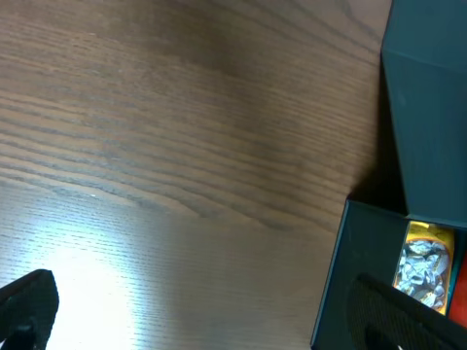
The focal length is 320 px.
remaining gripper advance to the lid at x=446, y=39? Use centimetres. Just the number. 31.2
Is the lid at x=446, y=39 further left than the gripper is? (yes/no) No.
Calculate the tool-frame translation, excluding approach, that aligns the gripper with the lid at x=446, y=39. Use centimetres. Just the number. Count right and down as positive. (27.7, -5.6)
